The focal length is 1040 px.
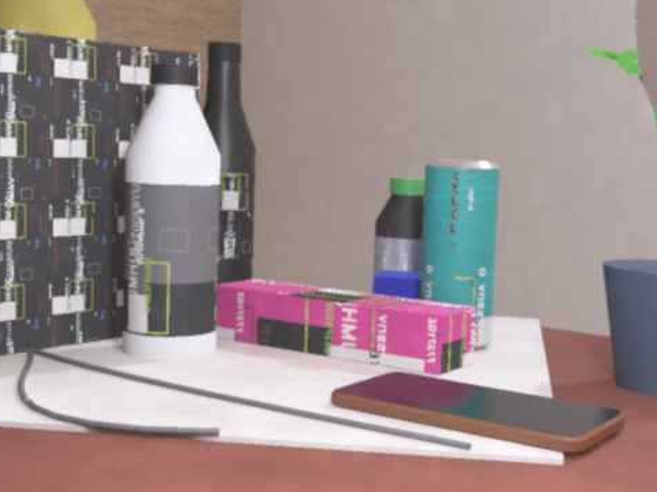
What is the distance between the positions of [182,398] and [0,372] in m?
0.12

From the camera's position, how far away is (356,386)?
58.4 cm

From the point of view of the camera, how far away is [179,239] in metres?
0.67

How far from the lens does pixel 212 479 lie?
0.46m

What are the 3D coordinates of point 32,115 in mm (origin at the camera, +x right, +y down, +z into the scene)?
(-188, -83, 679)

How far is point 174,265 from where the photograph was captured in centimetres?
67.3

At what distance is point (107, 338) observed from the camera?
0.74 metres

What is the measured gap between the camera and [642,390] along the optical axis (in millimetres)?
627

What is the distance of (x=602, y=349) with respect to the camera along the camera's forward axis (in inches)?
30.28

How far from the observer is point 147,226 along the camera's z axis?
2.204 feet

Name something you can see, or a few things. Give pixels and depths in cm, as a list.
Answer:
- phone [482, 410]: 53.6 cm
- box [348, 325]: 69.0 cm
- can [461, 238]: 71.7 cm

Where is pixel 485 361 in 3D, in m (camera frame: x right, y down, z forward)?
(0.106, 0.078, 0.700)
